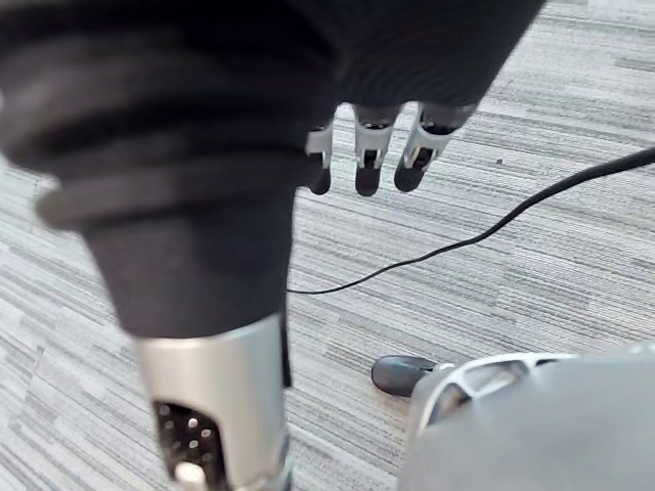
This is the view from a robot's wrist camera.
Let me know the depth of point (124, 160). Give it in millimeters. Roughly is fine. 52 millimetres
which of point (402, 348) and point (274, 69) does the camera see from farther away Point (402, 348)
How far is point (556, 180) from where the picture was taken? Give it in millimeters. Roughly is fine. 535 millimetres
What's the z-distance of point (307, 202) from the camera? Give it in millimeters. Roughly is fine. 671 millimetres
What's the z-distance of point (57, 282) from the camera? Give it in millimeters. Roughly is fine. 855 millimetres
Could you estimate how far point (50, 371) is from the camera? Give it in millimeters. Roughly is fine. 803 millimetres
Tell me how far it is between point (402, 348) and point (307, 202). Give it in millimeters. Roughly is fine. 355 millimetres
